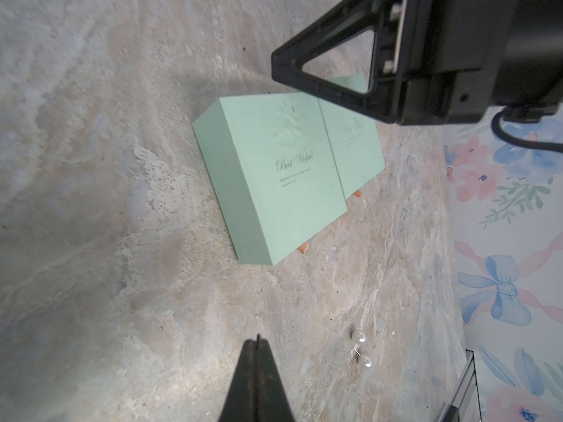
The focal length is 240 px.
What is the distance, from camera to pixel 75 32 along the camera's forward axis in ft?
0.351

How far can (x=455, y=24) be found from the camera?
0.338 ft

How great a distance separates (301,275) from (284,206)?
84mm

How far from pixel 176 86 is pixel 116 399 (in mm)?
161

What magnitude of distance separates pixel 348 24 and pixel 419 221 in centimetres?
38.7

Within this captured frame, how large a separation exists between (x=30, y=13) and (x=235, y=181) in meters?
0.116

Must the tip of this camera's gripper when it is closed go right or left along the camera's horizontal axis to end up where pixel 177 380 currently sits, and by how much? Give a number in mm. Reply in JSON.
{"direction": "left", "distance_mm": 48}

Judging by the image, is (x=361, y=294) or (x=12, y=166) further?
(x=361, y=294)

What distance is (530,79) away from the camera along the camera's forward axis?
121 millimetres

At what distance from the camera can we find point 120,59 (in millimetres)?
120

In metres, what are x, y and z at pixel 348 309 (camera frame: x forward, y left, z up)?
(0.255, -0.068, -0.097)

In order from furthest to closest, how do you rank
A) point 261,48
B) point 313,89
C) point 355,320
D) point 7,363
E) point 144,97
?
1. point 355,320
2. point 261,48
3. point 313,89
4. point 144,97
5. point 7,363

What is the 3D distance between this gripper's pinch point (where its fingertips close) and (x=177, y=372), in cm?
6.6

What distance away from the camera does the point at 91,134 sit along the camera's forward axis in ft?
0.353

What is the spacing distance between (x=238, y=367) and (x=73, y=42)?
156 mm

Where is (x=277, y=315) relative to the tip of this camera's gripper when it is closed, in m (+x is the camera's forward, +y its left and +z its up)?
(0.088, -0.006, -0.024)

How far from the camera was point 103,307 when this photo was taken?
104 mm

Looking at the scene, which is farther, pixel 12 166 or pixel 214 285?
pixel 214 285

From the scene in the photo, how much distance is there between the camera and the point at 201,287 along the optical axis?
0.140 m

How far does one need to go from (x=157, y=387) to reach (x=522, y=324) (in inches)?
29.30

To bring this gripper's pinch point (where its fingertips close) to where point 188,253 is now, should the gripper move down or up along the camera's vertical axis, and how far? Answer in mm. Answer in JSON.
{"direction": "up", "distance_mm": 28}

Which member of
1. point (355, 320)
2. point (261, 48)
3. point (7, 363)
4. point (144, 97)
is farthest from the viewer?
point (355, 320)

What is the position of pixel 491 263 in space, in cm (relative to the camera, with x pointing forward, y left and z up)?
(59.2, -47.4, -11.4)

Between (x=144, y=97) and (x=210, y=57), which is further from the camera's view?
(x=210, y=57)

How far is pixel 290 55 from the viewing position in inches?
5.90

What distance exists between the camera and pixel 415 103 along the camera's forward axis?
0.400 feet

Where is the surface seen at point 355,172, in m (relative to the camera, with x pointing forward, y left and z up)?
(0.217, -0.064, 0.032)
